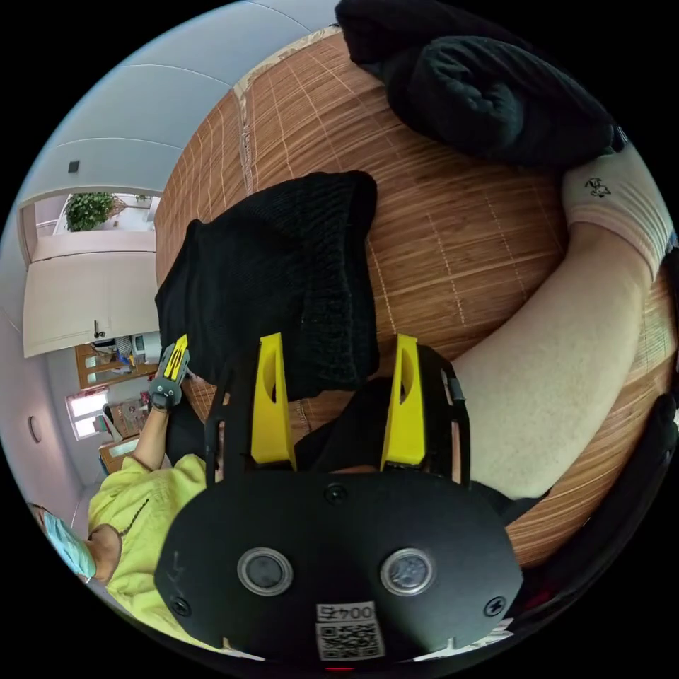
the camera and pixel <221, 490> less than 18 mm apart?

nope

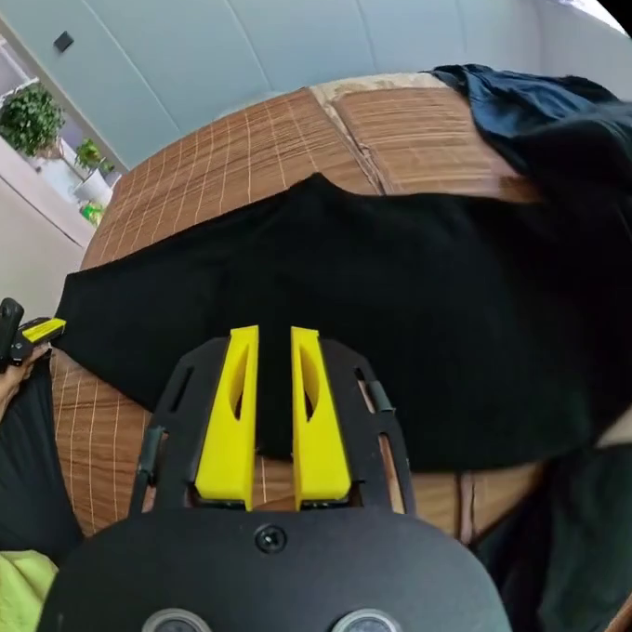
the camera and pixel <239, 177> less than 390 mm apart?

nope

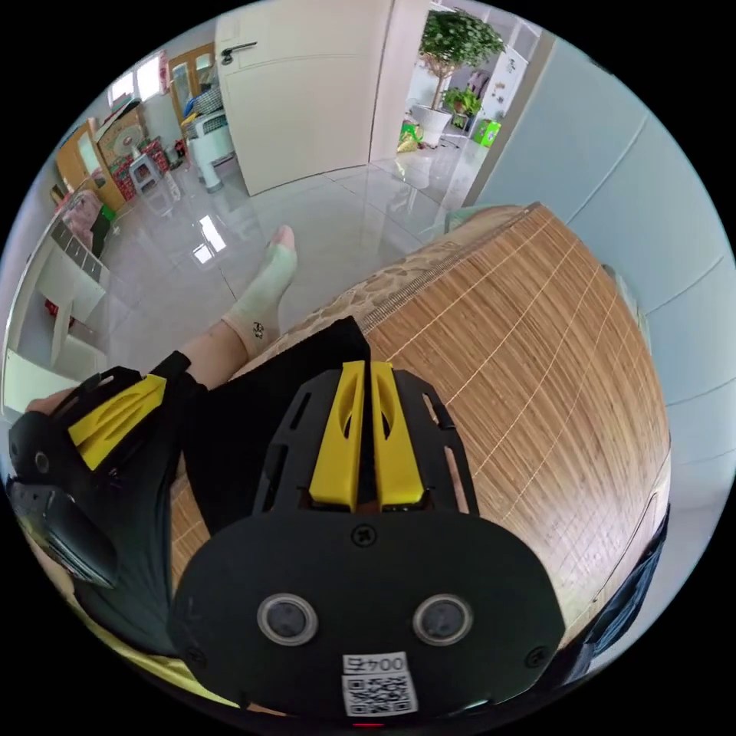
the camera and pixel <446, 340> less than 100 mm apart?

nope

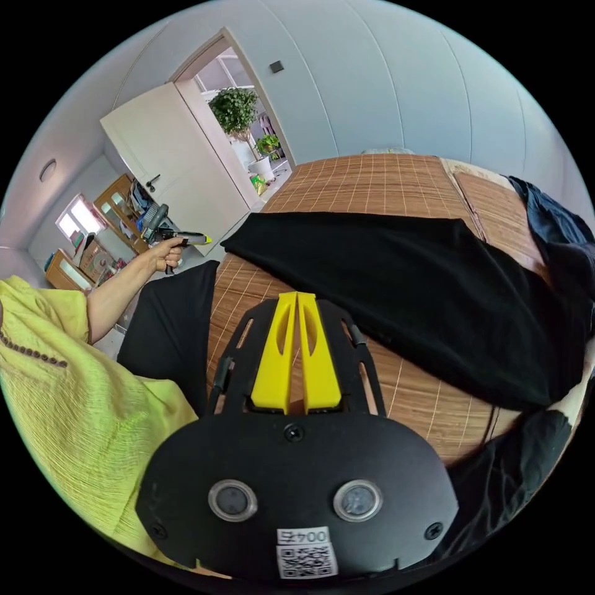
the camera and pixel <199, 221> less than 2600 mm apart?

yep

